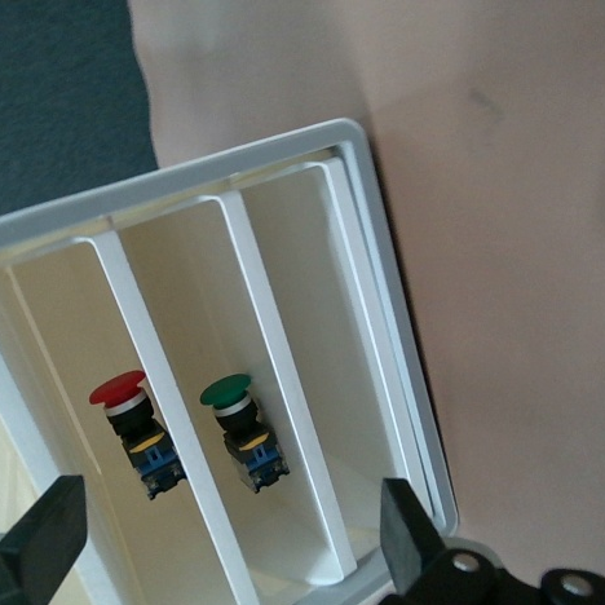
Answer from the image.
I need the distance from the fingertips to the green-capped button near [241, 427]. I need it in cm. Answer in a sentence. The fingertips are 18.3 cm from the green-capped button near [241, 427].
The red-capped button near [133, 427] closer than 9 cm to the fingertips? No
